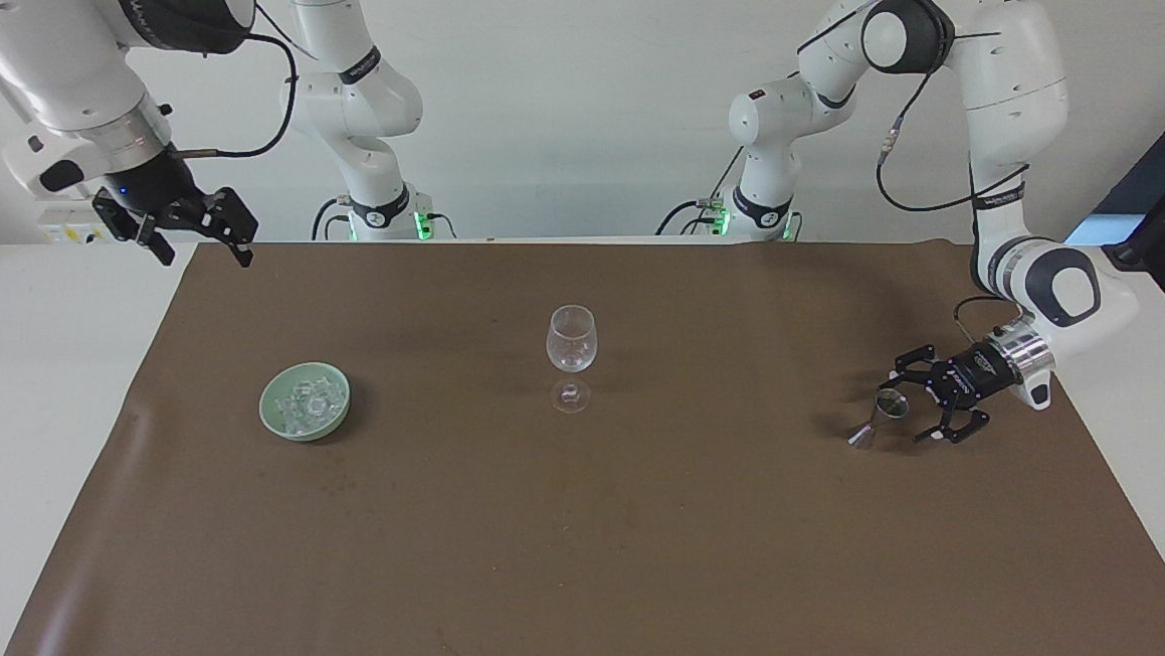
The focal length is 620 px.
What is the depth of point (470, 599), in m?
0.843
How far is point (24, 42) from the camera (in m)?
0.459
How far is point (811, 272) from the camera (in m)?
1.208
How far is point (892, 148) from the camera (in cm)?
185.0
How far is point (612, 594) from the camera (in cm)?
85.0
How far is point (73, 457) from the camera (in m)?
0.950
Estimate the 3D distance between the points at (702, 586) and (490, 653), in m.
0.301
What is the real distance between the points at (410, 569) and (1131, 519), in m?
1.076
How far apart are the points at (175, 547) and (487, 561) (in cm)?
44.3
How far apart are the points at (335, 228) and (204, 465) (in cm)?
67.1
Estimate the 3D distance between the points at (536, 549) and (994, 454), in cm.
74.9
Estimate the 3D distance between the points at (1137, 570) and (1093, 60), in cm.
144.6
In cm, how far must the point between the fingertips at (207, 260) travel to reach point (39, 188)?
20.0
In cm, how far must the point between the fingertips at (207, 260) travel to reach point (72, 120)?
22.8
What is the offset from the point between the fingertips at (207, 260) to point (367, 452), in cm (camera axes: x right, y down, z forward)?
10.6, 26.1, 24.4
